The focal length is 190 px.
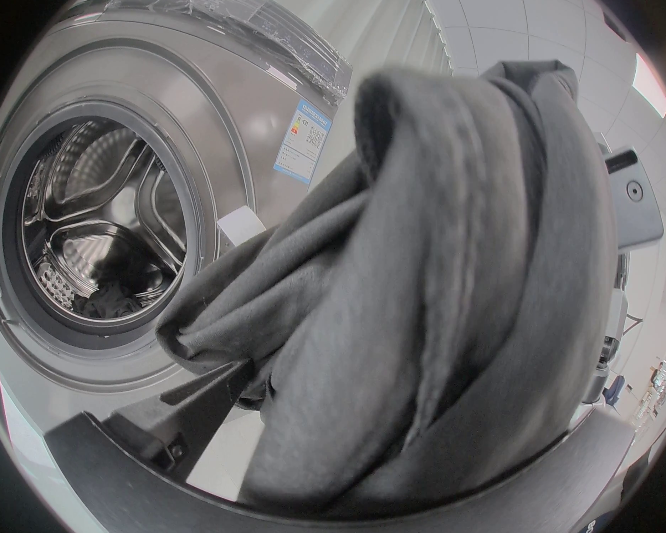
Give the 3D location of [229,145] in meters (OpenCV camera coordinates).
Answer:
(-0.121, -0.140, 0.174)

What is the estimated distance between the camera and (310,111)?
0.214 m

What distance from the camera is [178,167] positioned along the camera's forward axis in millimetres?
148

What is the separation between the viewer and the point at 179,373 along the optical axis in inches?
8.84

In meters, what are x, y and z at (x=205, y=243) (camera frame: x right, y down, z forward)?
(-0.162, -0.029, 0.207)

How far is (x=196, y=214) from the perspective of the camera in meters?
0.183

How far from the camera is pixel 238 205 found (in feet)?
0.712

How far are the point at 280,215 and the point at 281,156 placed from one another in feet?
0.274

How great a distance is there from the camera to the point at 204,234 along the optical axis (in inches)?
7.86

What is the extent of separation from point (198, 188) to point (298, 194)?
0.138 m

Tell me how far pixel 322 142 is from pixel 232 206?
16.5 centimetres

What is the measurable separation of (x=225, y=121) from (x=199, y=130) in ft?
0.099

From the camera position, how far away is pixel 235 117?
160 millimetres

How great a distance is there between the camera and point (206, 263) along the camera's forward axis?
0.215 metres

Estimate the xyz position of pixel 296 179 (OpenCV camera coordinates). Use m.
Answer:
(-0.053, -0.126, 0.252)

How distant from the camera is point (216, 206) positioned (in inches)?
7.87

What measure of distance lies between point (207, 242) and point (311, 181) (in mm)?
176
